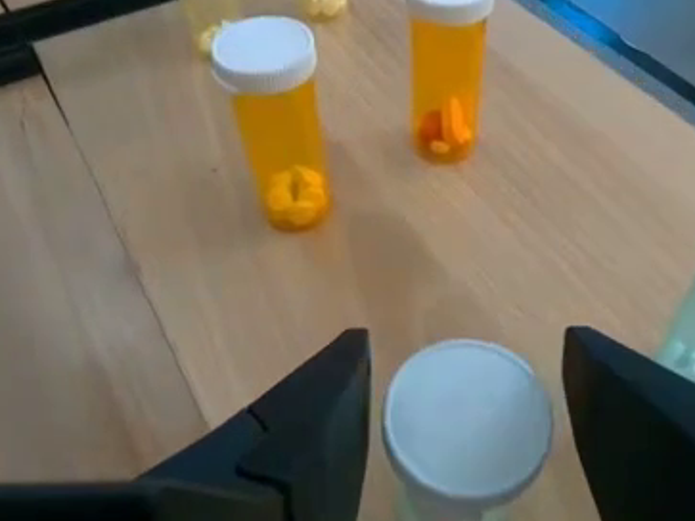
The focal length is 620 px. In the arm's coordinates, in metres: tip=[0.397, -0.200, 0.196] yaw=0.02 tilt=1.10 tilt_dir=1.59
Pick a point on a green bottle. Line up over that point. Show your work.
Green bottle: at (460, 456)
Where the gripper would land: (477, 350)
Error right in the picture ~ -0.004 m
Error up in the picture ~ -0.021 m
Picture right, in the arm's axes = (cos(yaw), sin(yaw)) = (cos(0.02), sin(0.02)) = (1.000, 0.020)
Picture up, in the arm's axes = (-sin(yaw), cos(yaw)) = (-0.020, 1.000)
Move = error right * picture right + error up * picture up = -0.004 * (1.000, 0.020) + (-0.021) * (-0.020, 1.000) = (-0.004, -0.021) m
New position = tip + move = (0.397, -0.200) + (-0.004, -0.021) = (0.393, -0.221) m
Distance to move = sqrt((-0.004)**2 + (-0.021)**2) = 0.021 m
Lined up already (within 0.02 m)? 0.021 >= 0.02, so no
